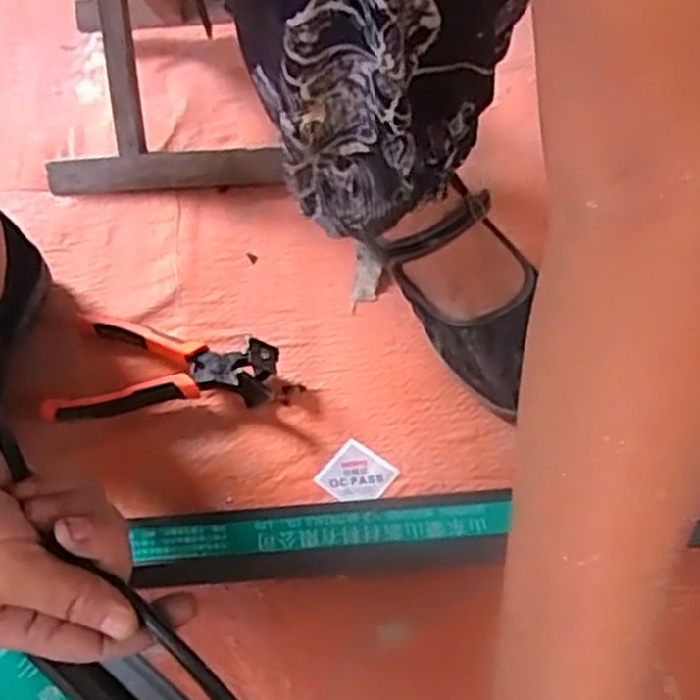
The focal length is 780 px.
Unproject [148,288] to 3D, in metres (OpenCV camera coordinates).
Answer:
(-0.163, -0.047, 0.634)

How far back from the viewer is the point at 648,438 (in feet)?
0.877

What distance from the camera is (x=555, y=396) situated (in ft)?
0.969

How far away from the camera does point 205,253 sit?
0.655 meters

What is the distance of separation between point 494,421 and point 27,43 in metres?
0.705

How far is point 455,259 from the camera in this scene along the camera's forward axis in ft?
1.876

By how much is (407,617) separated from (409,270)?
0.808 ft

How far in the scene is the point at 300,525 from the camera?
0.433m

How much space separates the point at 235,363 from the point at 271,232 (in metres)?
0.156

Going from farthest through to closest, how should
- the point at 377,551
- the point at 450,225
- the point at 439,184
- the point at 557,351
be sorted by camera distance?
the point at 450,225
the point at 377,551
the point at 439,184
the point at 557,351

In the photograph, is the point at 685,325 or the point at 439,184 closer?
the point at 685,325

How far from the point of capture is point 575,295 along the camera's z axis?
29.0cm

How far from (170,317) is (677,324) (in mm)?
429

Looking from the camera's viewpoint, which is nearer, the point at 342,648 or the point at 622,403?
the point at 622,403

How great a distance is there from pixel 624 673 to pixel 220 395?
1.222 ft

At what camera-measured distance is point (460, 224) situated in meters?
0.572

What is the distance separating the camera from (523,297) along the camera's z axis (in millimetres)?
571

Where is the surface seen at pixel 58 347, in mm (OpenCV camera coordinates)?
(-234, 0, 618)

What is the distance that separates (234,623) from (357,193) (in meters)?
0.261

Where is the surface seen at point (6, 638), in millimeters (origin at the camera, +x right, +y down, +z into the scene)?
(-143, 120, 303)

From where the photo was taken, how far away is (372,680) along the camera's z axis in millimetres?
437

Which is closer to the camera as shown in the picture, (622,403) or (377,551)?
(622,403)

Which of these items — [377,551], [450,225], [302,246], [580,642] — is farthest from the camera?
[302,246]
